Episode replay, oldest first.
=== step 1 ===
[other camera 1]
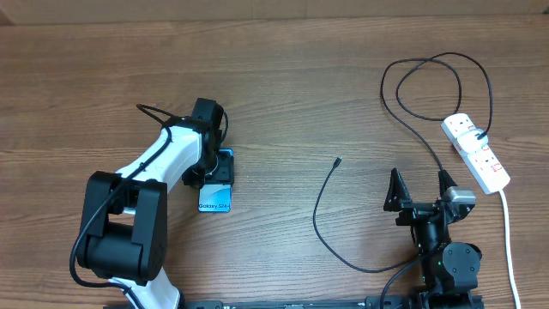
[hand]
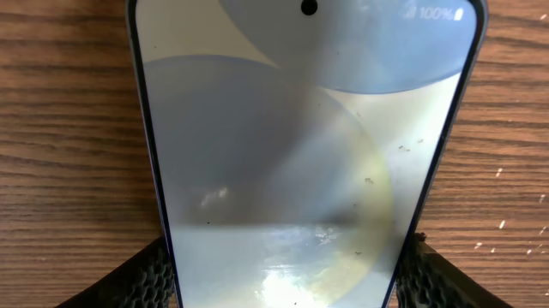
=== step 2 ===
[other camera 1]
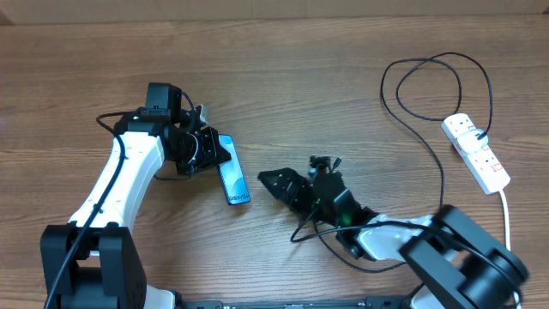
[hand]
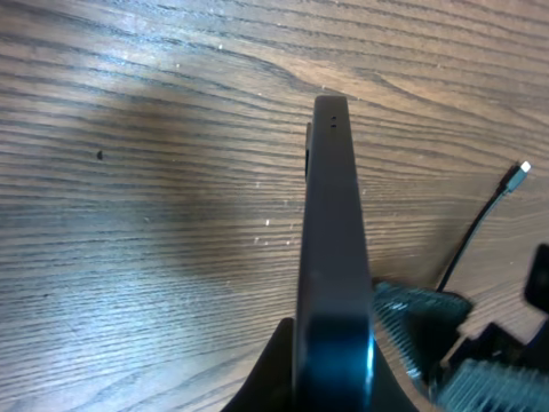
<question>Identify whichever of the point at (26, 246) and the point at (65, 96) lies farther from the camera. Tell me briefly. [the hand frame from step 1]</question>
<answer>The point at (26, 246), I'd say.</answer>
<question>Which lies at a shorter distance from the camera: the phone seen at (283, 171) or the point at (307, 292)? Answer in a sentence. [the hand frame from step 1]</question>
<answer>It's the phone seen at (283, 171).</answer>
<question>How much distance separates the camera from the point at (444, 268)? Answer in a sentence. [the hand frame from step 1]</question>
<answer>The depth is 7.4 centimeters.</answer>
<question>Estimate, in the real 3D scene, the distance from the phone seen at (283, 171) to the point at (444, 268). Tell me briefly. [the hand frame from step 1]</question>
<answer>Around 5.1 centimeters, point to point.</answer>
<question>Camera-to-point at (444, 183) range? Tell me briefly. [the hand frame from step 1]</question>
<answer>Approximately 8.6 centimeters.</answer>
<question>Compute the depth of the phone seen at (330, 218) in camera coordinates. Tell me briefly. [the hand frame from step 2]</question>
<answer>Around 6.8 centimeters.</answer>
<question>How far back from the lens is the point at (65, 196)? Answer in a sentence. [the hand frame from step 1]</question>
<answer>It's about 8.6 centimeters away.</answer>
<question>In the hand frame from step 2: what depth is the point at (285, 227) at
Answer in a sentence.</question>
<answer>The depth is 20.4 centimeters.</answer>
